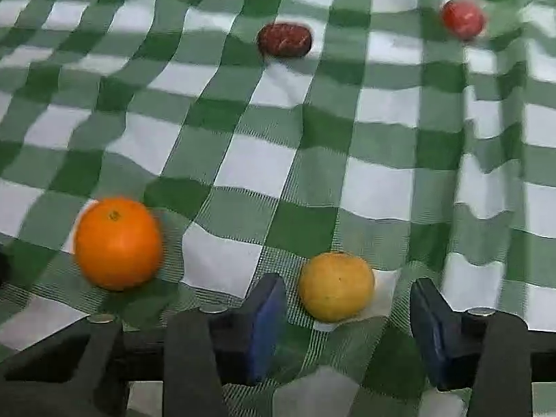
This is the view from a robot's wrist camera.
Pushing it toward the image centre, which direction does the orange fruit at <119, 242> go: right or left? Right
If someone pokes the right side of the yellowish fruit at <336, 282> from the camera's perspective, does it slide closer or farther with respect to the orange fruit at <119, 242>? Closer
